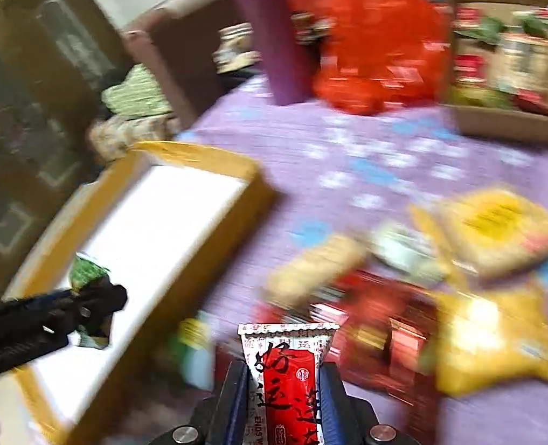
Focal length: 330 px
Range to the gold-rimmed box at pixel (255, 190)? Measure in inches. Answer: 11.7 in
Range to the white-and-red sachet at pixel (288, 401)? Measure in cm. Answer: 9.9 cm
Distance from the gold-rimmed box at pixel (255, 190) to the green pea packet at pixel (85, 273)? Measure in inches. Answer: 6.3 in
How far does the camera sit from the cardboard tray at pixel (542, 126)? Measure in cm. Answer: 20.0 cm
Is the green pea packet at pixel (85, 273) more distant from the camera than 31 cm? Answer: no
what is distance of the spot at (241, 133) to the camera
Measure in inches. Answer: 15.6 in
